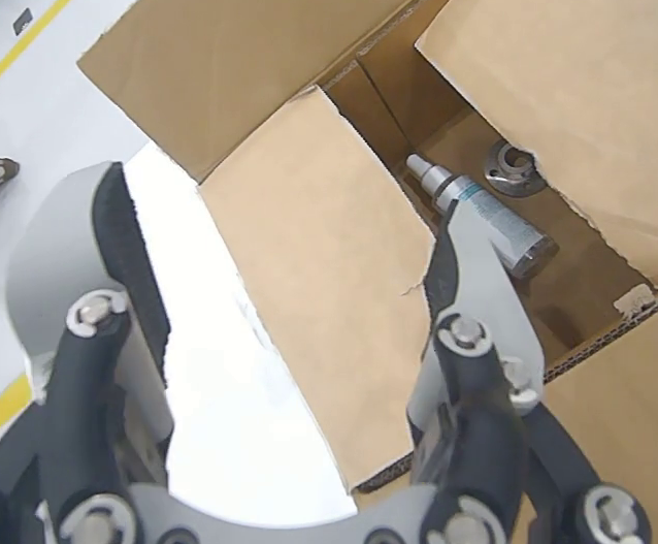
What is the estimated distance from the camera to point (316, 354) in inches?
11.96

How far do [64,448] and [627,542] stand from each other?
8.3 cm

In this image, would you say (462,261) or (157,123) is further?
(157,123)

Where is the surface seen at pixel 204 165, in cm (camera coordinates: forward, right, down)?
(36.2, -9.4, -8.0)

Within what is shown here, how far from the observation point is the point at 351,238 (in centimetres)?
30.4

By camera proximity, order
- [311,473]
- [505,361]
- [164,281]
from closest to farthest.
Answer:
[505,361] → [311,473] → [164,281]

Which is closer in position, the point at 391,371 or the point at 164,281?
the point at 391,371

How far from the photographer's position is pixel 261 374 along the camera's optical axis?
0.495 metres

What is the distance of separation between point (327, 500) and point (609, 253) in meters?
0.306

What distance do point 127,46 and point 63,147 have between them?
1.624 m

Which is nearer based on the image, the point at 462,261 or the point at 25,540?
the point at 25,540

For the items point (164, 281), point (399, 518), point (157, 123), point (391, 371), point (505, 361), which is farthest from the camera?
point (164, 281)

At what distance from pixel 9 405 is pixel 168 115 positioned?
61.11 inches

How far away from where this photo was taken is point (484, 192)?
1.346ft

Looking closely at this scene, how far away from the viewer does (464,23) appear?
32.9 cm

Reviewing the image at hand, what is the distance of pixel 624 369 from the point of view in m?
0.241

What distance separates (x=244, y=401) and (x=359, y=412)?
0.237 metres

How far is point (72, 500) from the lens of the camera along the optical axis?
0.217 ft

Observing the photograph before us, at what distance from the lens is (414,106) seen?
410 millimetres

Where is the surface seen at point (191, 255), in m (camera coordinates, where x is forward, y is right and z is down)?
(0.559, -0.157, -0.018)

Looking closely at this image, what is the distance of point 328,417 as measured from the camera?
29.4 cm

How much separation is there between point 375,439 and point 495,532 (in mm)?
221

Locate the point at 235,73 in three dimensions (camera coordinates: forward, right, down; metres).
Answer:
(0.327, -0.065, -0.138)
